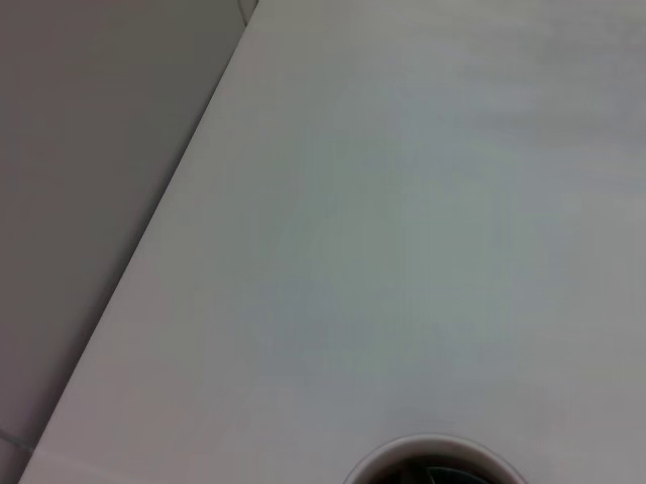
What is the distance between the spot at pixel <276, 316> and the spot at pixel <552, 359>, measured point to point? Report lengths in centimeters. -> 16.4 cm
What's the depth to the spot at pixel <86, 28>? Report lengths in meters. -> Roughly 0.372 m from the viewpoint.
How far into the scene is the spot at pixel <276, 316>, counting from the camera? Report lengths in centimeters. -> About 39.1 cm.
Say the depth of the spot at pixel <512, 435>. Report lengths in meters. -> The depth is 0.324 m.
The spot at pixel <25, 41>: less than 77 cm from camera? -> yes
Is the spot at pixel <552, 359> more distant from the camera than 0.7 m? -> no
